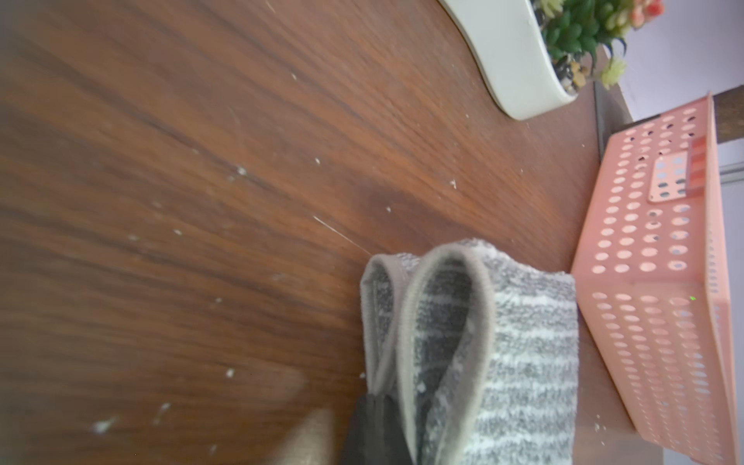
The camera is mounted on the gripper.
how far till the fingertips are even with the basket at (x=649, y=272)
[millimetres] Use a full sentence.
Measured along the approach axis, the fingertips are short of the basket at (x=649, y=272) by 106 millimetres.
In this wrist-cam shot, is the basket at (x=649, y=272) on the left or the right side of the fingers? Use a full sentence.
Relative to my fingers, the basket at (x=649, y=272) is on my right.
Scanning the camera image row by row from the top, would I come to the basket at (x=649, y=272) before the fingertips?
Yes.
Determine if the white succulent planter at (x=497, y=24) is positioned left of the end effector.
No.
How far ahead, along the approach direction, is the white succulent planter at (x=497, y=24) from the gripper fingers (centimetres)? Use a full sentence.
Projected onto the approach axis, the distance from the fingertips to the white succulent planter at (x=497, y=24) comes to 13.4 centimetres.
